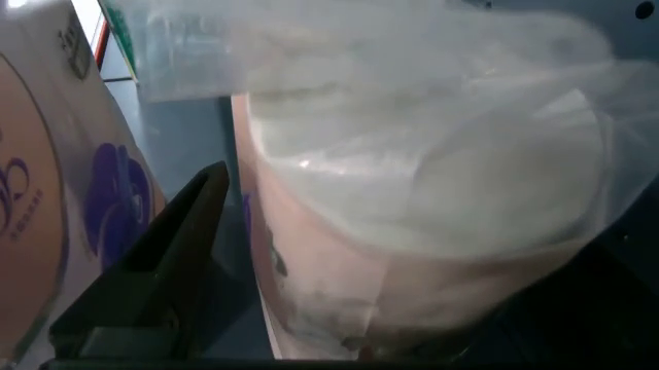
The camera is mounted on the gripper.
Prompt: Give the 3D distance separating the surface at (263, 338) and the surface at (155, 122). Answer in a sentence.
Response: The surface at (155, 122) lies at a distance from the surface at (263, 338) of about 0.268 metres.

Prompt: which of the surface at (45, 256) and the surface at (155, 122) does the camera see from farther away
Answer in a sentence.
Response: From the camera's viewpoint, the farther of the surface at (45, 256) and the surface at (155, 122) is the surface at (155, 122).

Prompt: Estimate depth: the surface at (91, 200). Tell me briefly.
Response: The surface at (91, 200) is at a depth of 0.134 metres.

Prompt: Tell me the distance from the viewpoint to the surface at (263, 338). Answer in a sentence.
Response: Along the camera's viewing axis, the surface at (263, 338) is 0.200 metres out.

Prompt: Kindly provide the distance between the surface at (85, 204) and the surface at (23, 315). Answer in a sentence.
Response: The real-world distance between the surface at (85, 204) and the surface at (23, 315) is approximately 0.044 metres.

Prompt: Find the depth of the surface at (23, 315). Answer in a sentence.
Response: By my estimate, the surface at (23, 315) is 0.099 metres from the camera.

